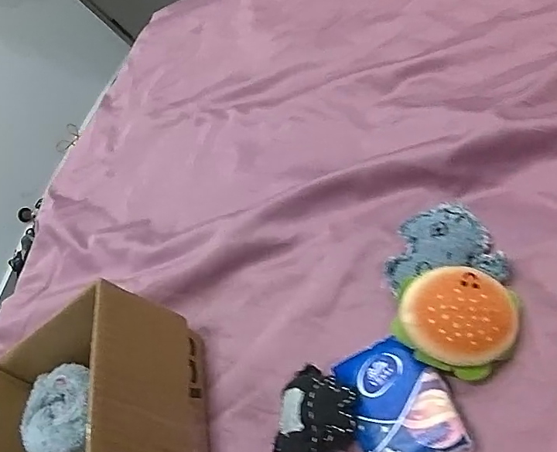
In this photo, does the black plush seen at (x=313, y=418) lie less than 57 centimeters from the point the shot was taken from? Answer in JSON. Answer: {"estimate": true}
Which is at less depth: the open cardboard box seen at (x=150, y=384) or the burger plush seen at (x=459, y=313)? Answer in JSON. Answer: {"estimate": "burger plush"}
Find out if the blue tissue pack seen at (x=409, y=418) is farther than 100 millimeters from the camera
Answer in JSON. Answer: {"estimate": true}
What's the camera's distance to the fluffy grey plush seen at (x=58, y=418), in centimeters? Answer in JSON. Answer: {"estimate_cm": 37.8}
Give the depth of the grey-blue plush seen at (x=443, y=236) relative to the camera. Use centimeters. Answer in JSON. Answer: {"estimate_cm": 31.2}
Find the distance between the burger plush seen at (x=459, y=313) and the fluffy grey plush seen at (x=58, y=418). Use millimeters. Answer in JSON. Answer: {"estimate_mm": 286}
